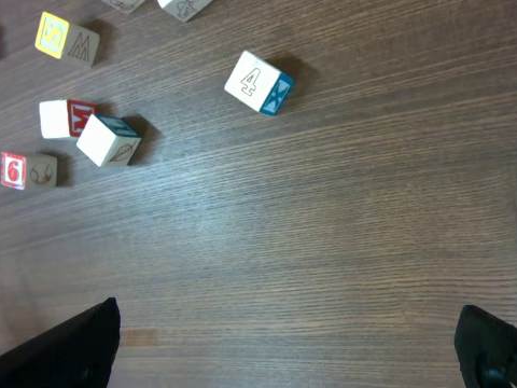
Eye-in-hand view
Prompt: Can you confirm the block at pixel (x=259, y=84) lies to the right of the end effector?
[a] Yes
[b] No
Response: [b] No

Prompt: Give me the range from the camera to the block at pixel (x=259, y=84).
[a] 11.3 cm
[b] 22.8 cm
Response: [b] 22.8 cm

